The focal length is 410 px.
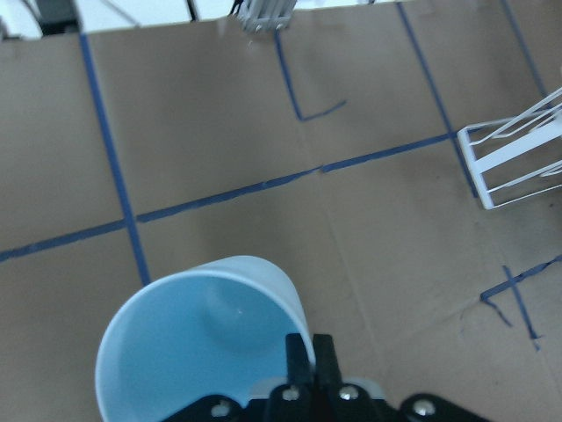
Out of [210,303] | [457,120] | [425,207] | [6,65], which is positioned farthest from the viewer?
[457,120]

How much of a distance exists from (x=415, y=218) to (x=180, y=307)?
0.473 m

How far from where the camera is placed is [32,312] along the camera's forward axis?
1.335 feet

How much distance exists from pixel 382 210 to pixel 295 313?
17.96 inches

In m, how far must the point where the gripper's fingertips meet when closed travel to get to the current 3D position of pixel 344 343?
0.363

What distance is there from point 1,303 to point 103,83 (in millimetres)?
277

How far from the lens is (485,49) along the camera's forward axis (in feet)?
2.539

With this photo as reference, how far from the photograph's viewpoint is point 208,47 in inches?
22.41

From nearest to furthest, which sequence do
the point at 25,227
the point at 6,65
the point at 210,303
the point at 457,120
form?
1. the point at 210,303
2. the point at 25,227
3. the point at 6,65
4. the point at 457,120

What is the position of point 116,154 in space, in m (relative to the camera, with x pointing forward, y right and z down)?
(0.484, -0.201, -0.067)

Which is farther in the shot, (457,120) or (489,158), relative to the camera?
(457,120)

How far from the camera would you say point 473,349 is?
22.08 inches

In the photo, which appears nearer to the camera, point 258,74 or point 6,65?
point 6,65

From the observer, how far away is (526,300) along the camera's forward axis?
61.8cm

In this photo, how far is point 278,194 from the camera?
53.7 cm

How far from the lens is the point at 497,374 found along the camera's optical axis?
56.1 cm

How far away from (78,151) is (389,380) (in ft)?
1.526

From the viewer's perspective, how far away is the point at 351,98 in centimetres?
63.0

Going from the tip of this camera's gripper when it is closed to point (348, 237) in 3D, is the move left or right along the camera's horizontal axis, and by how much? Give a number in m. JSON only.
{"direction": "right", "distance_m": 0.074}

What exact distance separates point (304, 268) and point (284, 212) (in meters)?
0.077

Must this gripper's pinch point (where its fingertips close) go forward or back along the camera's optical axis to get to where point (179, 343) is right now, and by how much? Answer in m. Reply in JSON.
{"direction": "forward", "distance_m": 0.031}

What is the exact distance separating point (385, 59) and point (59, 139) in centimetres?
50.8

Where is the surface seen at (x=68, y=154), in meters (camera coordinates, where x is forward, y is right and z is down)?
(0.466, -0.249, -0.065)

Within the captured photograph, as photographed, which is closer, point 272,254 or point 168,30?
point 272,254

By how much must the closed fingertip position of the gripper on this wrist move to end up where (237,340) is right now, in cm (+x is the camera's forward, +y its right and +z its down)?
(5.0, -3.6, 0.9)

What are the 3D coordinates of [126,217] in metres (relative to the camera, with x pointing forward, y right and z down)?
(0.465, -0.181, 0.008)

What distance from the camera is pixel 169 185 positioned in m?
0.493
